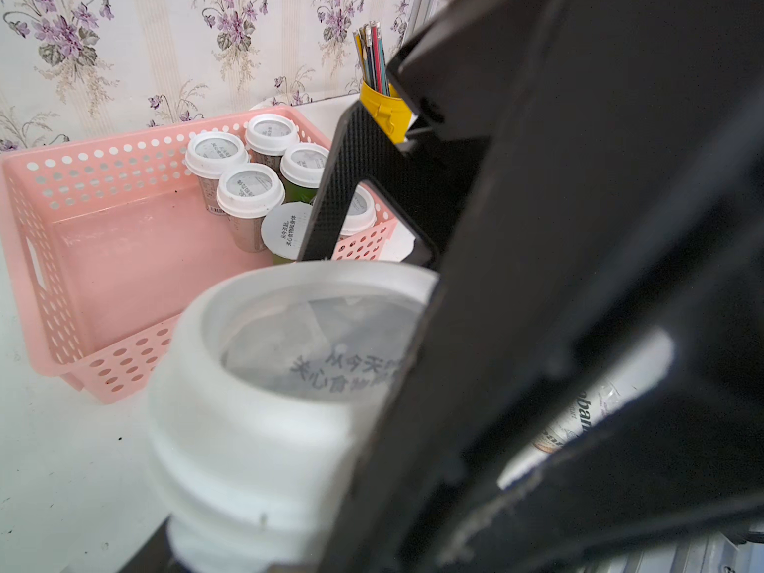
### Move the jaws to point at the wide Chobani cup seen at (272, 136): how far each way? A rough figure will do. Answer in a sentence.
Slide 99 millimeters left and 38 millimeters up.

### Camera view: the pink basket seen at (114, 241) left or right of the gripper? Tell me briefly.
Left!

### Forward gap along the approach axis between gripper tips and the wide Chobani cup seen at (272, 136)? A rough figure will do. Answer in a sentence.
It's 406 millimeters.

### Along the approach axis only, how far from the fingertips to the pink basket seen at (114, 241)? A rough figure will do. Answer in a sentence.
That'd be 294 millimeters.

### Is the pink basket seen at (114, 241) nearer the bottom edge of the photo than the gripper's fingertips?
No.

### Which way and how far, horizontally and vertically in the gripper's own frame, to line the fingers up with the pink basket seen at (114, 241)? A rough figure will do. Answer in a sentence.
It's 268 millimeters left and 56 millimeters down.

